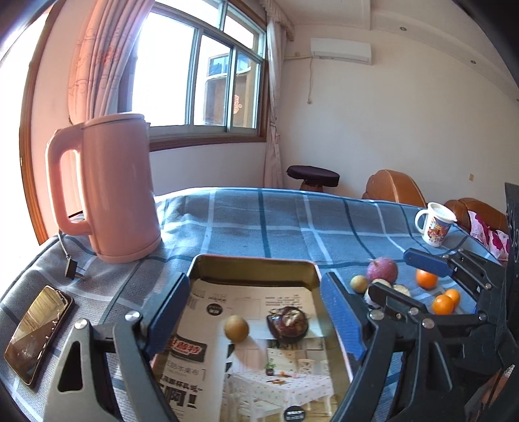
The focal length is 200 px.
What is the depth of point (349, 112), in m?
1.98
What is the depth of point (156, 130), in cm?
103.2
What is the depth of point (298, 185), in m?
2.45
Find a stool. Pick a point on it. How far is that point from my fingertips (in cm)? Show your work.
Where the fingertips would meet: pixel (253, 273), depth: about 13.1 cm
Stool: pixel (316, 178), depth: about 197.0 cm
Forward = object depth - fingertip depth = 197.0 - 13.1 = 183.9 cm
Right of the fingertips: about 65.6 cm
Down from the fingertips: about -49.6 cm
Total distance = sqrt(forward^2 + right^2 + down^2) = sqrt(183.9^2 + 65.6^2 + (-49.6)^2) = 201.5 cm
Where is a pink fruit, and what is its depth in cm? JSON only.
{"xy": [384, 268], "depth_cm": 23.2}
